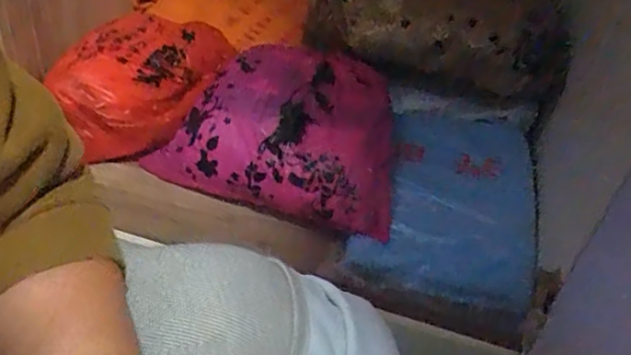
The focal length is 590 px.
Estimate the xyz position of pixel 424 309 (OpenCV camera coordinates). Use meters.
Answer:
(0.136, 0.165, 0.744)

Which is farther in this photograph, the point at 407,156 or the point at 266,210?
the point at 407,156

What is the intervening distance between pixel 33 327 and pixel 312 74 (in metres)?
0.631

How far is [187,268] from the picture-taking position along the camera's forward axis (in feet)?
1.185

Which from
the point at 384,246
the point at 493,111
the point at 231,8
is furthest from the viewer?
the point at 231,8

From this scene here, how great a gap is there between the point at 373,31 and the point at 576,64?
27.0 cm

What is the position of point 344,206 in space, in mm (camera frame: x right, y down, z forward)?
(35, 36, 727)

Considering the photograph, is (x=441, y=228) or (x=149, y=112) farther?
(x=149, y=112)

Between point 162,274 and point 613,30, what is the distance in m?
0.617

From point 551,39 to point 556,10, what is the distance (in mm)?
72

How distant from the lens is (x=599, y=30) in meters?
0.733

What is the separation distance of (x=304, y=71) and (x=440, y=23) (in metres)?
0.208

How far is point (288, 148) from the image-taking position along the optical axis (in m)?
0.749

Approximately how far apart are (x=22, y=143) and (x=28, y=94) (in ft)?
0.087

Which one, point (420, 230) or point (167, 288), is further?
point (420, 230)

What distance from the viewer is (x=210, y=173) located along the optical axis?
0.795 m

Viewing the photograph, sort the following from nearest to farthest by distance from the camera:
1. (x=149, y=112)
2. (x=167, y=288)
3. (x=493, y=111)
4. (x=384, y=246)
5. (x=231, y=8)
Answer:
(x=167, y=288), (x=384, y=246), (x=149, y=112), (x=493, y=111), (x=231, y=8)

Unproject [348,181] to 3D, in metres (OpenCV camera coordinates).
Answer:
(0.039, 0.005, 0.725)

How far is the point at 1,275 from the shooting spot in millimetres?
268

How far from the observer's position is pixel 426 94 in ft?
3.084

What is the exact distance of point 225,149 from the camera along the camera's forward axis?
0.774 meters

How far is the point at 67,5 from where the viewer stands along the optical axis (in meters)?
0.902

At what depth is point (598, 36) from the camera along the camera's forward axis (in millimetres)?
746
